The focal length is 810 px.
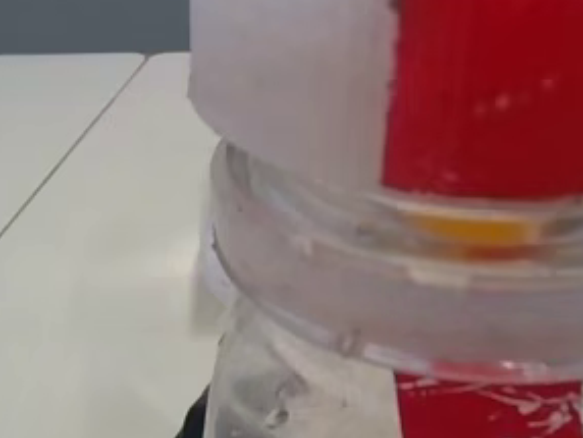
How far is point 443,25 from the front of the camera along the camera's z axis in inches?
2.48

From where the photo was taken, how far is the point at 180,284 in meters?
0.383

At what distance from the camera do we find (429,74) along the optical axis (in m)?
0.064

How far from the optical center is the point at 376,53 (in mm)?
65

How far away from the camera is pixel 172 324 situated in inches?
13.99

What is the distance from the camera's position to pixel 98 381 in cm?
32.7

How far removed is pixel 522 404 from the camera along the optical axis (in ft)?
0.198

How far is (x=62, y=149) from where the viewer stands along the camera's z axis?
0.528 metres

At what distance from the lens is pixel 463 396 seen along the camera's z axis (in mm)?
61
